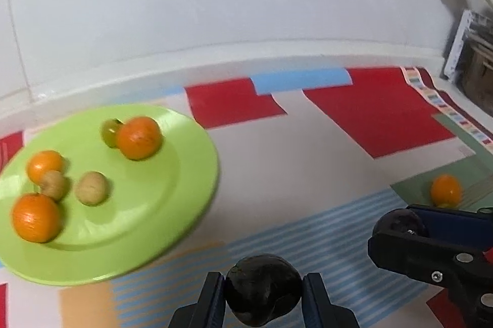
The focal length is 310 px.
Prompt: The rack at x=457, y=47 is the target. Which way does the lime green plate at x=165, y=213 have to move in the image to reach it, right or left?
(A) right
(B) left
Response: A

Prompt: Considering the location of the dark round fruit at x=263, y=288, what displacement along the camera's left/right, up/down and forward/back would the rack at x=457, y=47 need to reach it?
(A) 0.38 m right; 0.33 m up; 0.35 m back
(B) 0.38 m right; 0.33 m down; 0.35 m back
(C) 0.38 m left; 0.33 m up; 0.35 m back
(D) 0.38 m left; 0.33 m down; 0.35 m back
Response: D

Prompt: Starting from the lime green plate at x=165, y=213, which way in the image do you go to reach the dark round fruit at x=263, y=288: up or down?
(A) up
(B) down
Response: B

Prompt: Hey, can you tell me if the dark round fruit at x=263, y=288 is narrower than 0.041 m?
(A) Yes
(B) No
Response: A

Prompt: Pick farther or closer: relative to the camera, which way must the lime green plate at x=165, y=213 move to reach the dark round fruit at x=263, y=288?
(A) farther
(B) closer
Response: B

